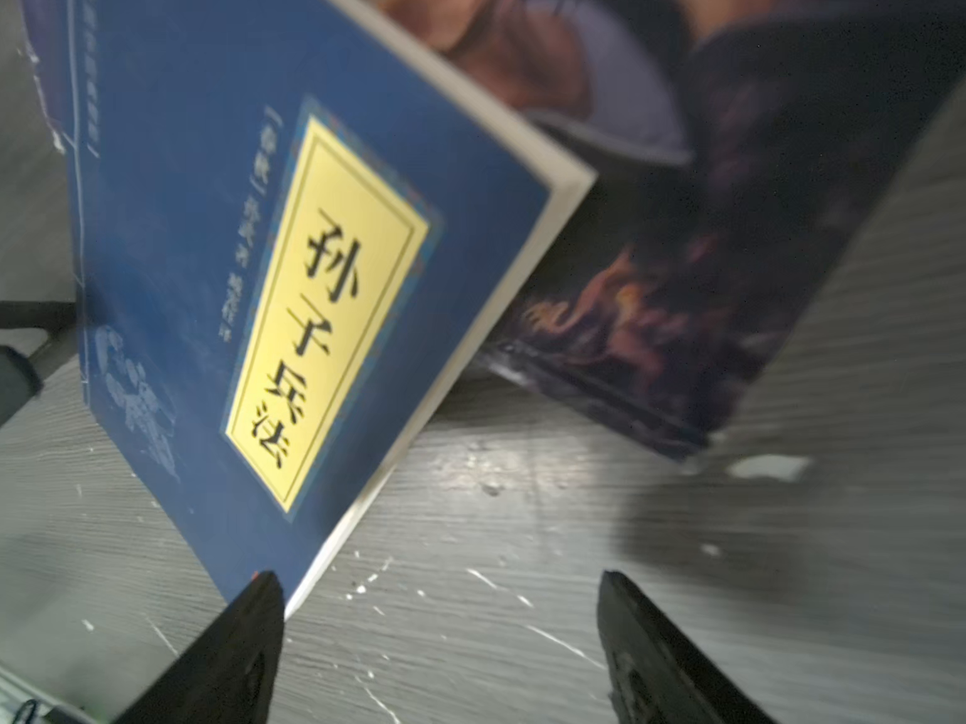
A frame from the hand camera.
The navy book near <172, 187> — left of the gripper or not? yes
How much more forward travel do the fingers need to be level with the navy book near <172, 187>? 49 mm
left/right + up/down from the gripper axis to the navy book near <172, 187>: left 65 mm, then up 75 mm
